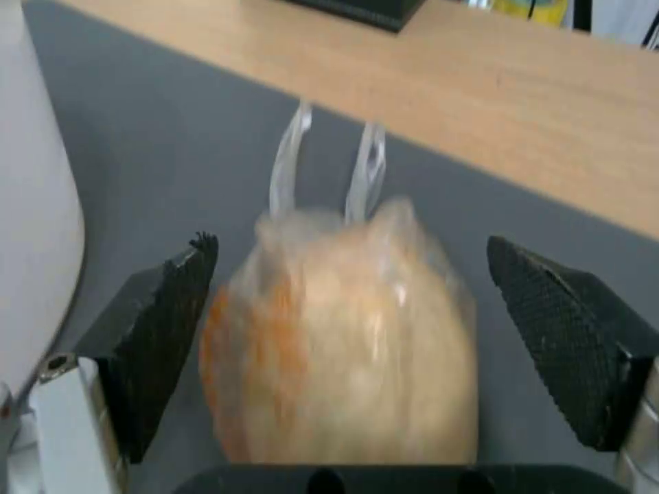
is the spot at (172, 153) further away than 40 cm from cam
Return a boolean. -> False
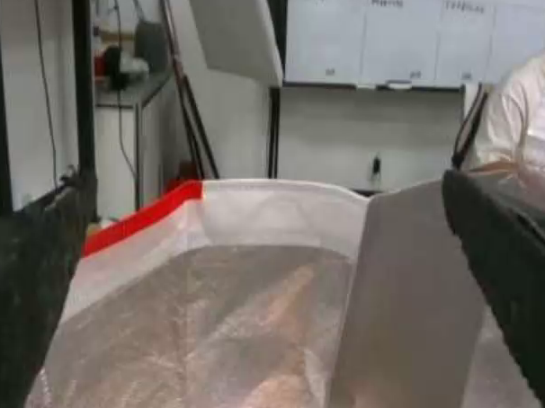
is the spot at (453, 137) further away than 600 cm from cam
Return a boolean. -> False
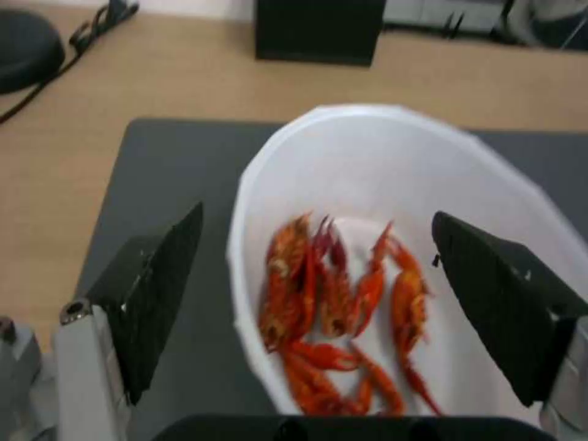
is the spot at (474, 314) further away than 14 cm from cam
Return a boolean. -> False
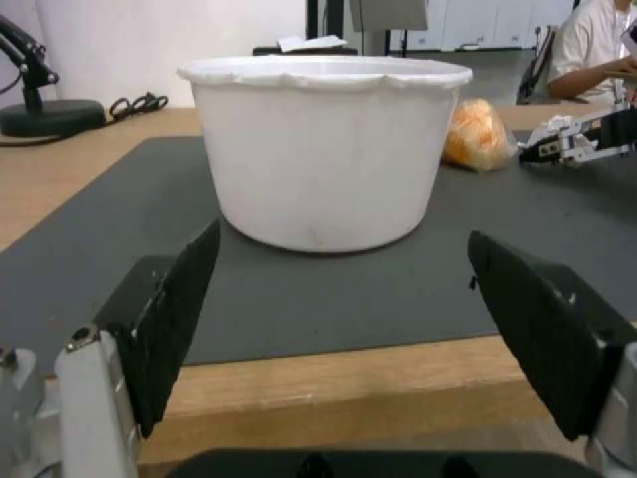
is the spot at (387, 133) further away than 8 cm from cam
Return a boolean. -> True
